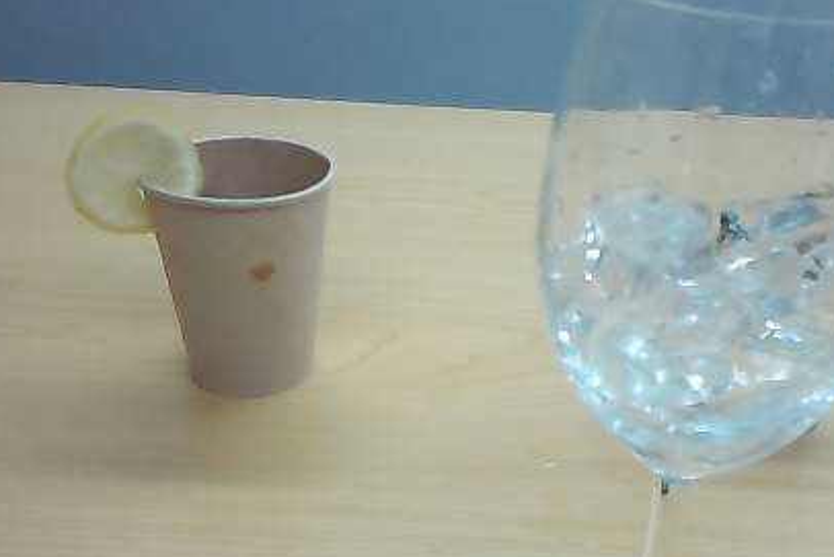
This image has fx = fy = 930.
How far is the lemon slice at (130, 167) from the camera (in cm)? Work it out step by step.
True size ≈ 4.9 cm
Edge pixels: (78, 211), (180, 127)
Apparent size = √((180 - 78)² + (211 - 127)²) = 132 px
Distance = focal length · true size / apparent size = 930 · 4.9 / 132 = 34.5 cm
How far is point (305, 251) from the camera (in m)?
0.373
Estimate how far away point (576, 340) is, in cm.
19.6
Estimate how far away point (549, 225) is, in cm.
19.7
